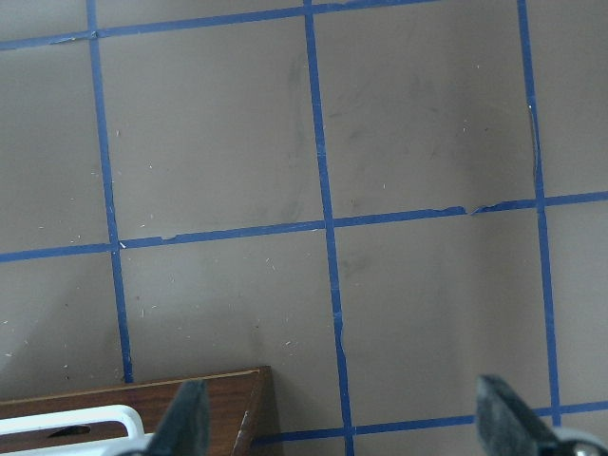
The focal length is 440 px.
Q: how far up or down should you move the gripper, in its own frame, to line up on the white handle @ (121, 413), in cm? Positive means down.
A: 10.5
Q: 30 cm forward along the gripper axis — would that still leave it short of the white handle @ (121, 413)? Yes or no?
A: No
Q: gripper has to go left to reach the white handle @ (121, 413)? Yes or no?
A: Yes
